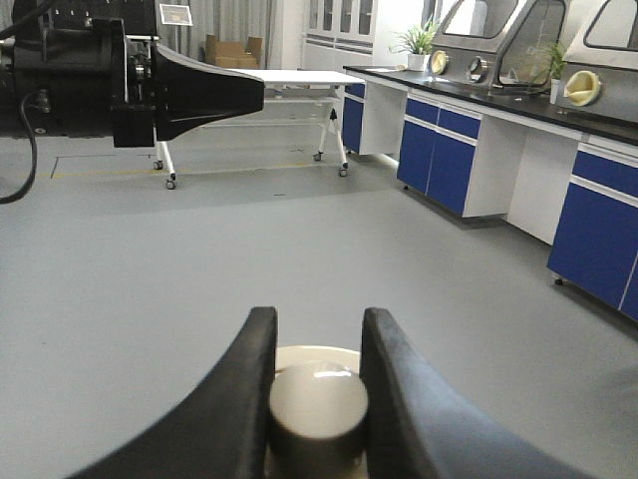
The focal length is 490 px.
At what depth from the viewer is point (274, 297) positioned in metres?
2.073

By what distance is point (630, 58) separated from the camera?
2.037 meters

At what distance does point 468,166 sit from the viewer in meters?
2.807

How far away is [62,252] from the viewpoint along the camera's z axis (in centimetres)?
233.1

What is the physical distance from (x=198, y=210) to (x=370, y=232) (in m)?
1.028

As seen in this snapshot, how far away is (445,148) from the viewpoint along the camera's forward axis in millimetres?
2988

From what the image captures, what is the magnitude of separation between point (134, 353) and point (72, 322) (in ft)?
1.059

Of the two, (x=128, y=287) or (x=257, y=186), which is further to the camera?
(x=257, y=186)

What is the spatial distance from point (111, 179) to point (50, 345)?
1.844 meters

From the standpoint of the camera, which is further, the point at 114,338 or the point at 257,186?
the point at 257,186

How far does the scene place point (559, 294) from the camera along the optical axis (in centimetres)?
225.8

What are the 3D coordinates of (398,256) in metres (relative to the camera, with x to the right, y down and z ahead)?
(0.413, 0.180, 2.516)

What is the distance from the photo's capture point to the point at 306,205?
3153 mm

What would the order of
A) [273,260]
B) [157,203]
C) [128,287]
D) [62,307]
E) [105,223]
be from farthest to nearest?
1. [157,203]
2. [105,223]
3. [273,260]
4. [128,287]
5. [62,307]

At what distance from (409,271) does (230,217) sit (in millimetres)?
1110

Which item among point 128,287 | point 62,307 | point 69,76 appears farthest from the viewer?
point 128,287

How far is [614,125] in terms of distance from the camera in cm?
212.3

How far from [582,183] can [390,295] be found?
952 millimetres

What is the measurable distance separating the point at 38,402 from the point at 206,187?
6.639 feet

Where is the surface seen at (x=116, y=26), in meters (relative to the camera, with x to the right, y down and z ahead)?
(-0.120, -0.117, 0.296)

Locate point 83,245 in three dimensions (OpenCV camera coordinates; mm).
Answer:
(-1141, 118, 2410)

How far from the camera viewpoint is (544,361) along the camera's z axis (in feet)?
5.848

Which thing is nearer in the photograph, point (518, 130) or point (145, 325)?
point (145, 325)
